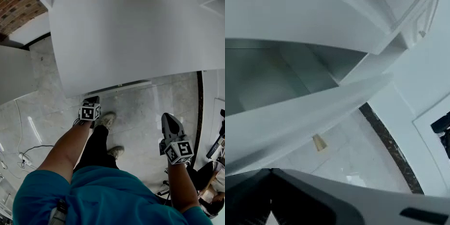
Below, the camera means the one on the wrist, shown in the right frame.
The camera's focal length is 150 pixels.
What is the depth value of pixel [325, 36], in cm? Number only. 13.2
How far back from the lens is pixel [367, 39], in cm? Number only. 21.5
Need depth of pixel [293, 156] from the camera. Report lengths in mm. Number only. 644
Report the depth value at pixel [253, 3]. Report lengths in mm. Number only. 55
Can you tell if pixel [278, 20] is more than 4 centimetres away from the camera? yes
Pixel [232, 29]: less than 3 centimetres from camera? no
